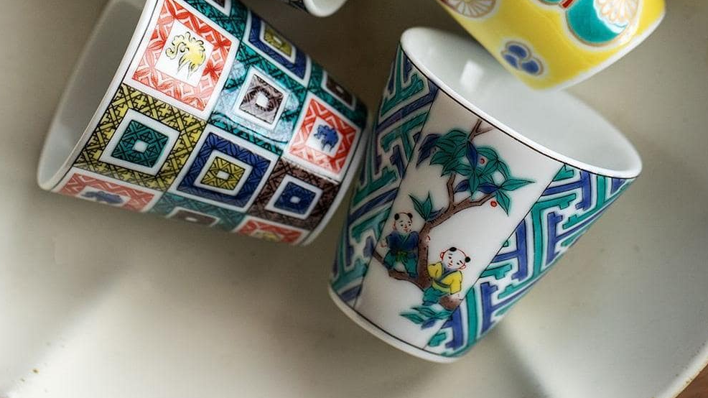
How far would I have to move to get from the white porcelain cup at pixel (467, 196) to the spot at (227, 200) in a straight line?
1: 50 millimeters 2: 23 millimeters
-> 1
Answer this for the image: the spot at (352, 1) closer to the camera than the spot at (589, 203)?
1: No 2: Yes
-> 1
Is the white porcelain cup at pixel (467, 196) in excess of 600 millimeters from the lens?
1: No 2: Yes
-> 1
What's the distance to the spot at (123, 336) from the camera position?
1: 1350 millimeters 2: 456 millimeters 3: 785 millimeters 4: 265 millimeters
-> 4
